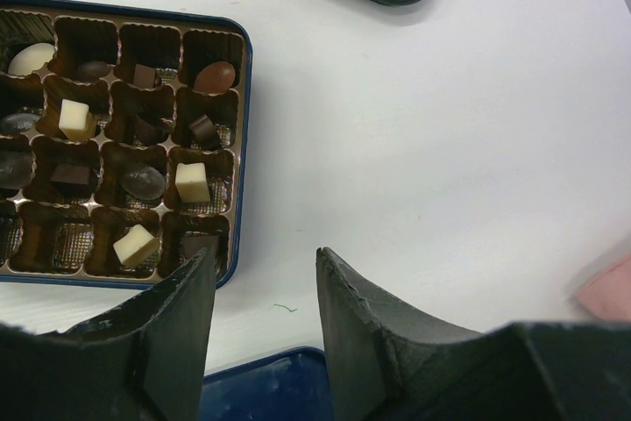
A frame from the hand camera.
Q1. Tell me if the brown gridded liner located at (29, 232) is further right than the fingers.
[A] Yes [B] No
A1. B

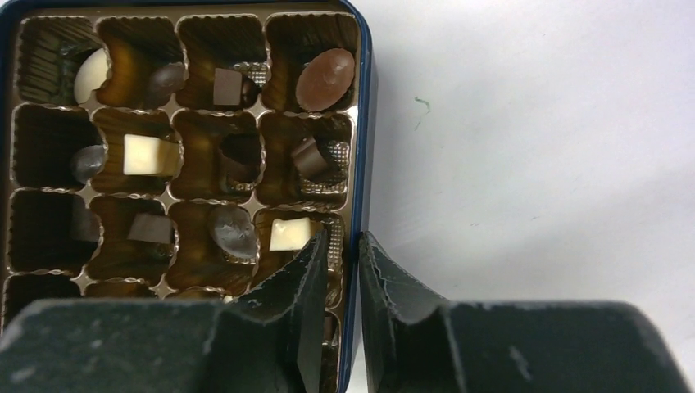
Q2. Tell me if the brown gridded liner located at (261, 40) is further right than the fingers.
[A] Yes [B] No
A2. B

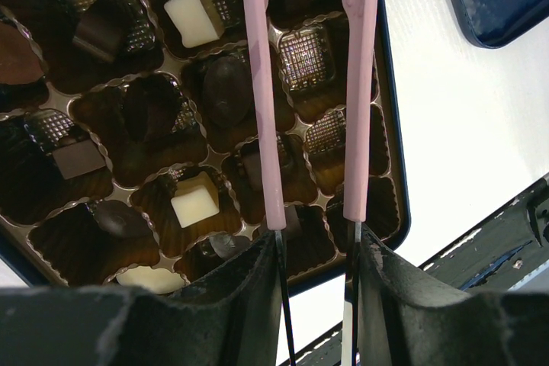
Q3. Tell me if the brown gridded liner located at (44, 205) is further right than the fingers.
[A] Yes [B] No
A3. B

